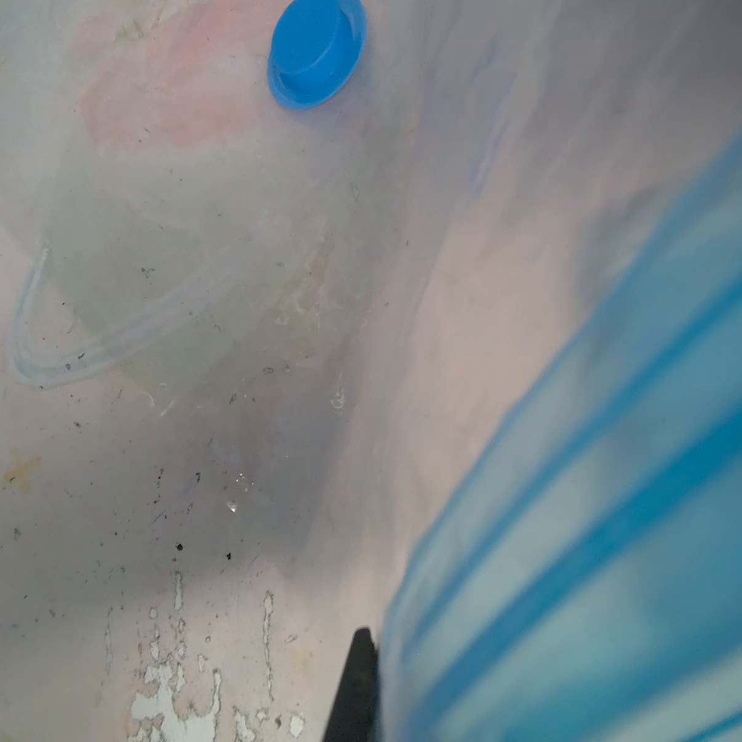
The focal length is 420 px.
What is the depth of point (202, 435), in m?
0.198
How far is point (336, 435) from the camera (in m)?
0.186
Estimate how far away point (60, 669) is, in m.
0.203
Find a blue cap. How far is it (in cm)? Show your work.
Pixel: (321, 29)
Edge pixels: (270, 54), (360, 54)
Size in the image = 360 − 270 = 90 px
Real size ≈ 4.1 cm
Depth = focal length × real size ÷ size in the image = 420 × 4.1 ÷ 90 = 19.1 cm
